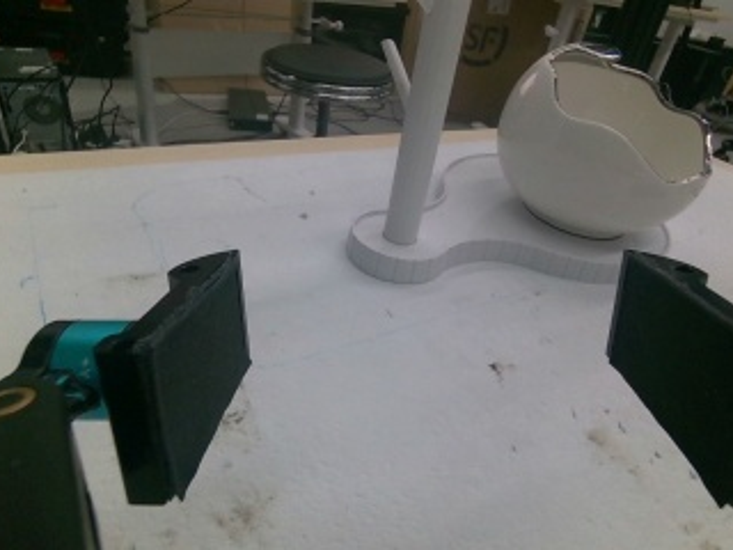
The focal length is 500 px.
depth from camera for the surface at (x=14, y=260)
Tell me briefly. It's about 9.6 inches away.
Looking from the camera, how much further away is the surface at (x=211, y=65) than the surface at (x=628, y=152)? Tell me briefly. 59.6 inches farther.
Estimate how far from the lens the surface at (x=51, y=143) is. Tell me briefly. I'd say 55.7 inches.
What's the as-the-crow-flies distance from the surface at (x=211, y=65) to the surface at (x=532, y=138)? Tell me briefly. I'd say 68.7 inches.
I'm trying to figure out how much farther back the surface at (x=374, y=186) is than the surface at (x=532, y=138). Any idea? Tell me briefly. Just about 2.9 inches.
